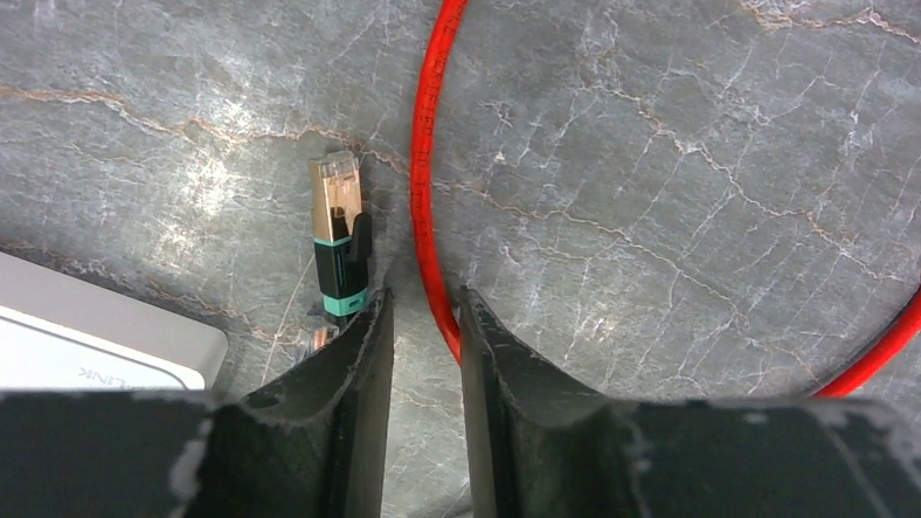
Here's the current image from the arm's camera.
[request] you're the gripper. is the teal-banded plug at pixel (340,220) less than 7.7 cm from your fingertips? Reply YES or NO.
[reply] YES.
